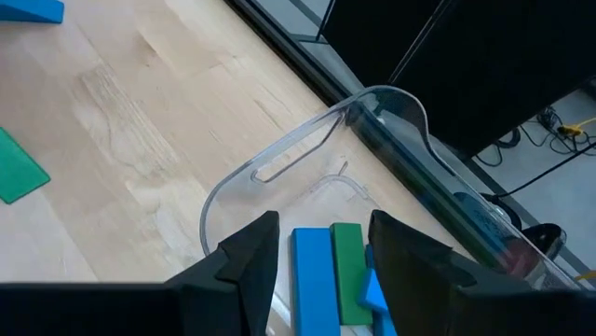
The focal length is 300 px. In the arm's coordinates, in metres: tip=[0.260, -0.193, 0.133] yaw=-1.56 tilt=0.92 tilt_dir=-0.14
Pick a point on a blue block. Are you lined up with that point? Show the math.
Blue block: pixel (315, 312)
Where the gripper would land if lowered straight down: (278, 289)
Offset right in the image ≈ 0.024 m
Offset up in the image ≈ -0.017 m
Image right, in the arm's axes = (cos(yaw), sin(yaw)) = (cos(-1.56), sin(-1.56)) = (0.011, -1.000)
Image up, in the arm's axes = (-sin(yaw), cos(yaw)) = (1.000, 0.011)
Move = offset right · image right + offset up · image up = 0.024 · (0.011, -1.000) + (-0.017) · (1.000, 0.011) = (-0.017, -0.024) m
Goal = tip + move = (0.260, -0.193) + (-0.017, -0.024) = (0.243, -0.217) m
Length of the move = √((-0.017)² + (-0.024)²) = 0.029 m
Lined up (within 0.02 m)? 0.029 ≥ 0.02, so no
